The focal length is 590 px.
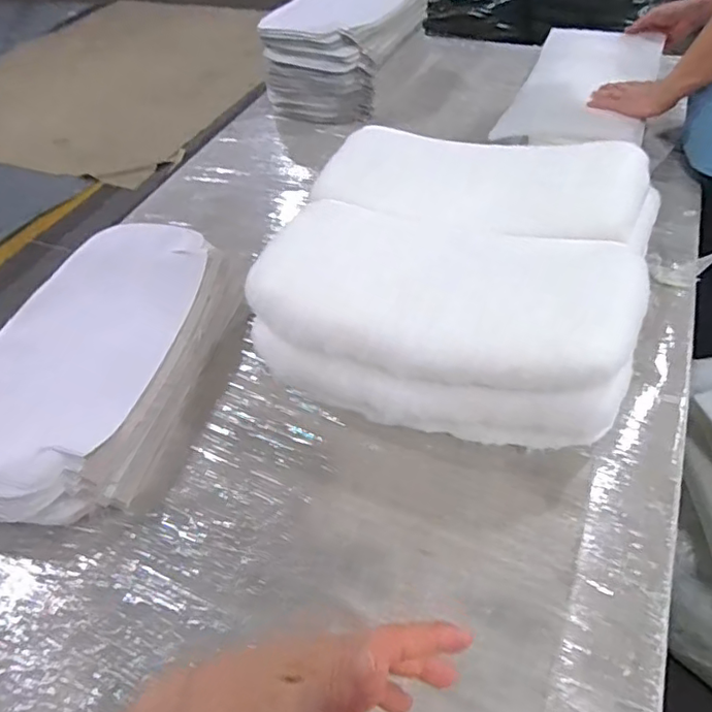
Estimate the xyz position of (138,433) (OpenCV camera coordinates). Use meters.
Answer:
(-0.264, 0.094, 0.726)

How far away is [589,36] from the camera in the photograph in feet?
4.312

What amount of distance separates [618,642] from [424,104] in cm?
115.5

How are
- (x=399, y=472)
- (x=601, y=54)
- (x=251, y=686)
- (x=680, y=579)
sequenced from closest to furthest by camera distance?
1. (x=251, y=686)
2. (x=399, y=472)
3. (x=680, y=579)
4. (x=601, y=54)

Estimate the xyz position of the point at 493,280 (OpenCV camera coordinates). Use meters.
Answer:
(0.159, -0.088, 0.669)

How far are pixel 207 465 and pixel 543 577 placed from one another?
1.317 feet

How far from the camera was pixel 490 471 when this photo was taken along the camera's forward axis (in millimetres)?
696

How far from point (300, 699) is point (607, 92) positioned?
121.7 cm

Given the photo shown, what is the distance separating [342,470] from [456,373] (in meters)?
0.186

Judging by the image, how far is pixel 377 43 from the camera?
122.0cm

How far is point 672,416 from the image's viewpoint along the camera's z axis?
0.755 meters

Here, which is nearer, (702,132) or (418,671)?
(418,671)

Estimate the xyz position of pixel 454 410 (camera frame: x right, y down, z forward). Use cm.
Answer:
(11.5, 6.3, 68.1)

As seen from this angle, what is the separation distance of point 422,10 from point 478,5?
1069mm

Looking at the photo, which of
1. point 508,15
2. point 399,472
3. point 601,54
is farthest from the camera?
point 508,15

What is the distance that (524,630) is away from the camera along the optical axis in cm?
58.6

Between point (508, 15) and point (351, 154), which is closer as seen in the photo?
point (351, 154)

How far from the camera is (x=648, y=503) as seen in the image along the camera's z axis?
0.664m

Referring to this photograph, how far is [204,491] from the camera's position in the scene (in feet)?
2.332

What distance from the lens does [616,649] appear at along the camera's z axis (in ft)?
1.886

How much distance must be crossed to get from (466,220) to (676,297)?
1.164 feet

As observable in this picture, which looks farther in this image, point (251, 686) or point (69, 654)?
point (69, 654)

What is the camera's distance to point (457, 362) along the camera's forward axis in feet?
2.099
